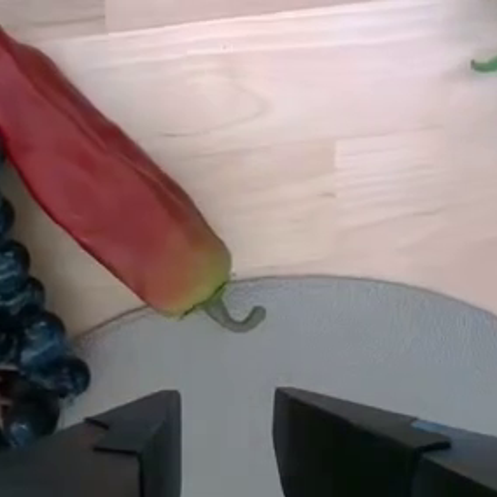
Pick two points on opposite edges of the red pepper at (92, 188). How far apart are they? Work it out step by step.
Real span ≈ 4.0 cm
Endpoints: (59, 223), (136, 144)
Span in pixels = √((136 - 59)² + (223 - 144)²) = 110 px
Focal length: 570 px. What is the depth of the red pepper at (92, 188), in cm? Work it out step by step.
Depth = focal length · real span / span in pixels = 570 · 4.0 / 110 = 20.7 cm
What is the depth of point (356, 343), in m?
0.245
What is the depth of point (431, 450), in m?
0.063
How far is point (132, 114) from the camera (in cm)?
21.5
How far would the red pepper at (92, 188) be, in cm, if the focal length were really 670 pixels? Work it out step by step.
Depth = focal length · real span / span in pixels = 670 · 4.0 / 110 = 24.4 cm
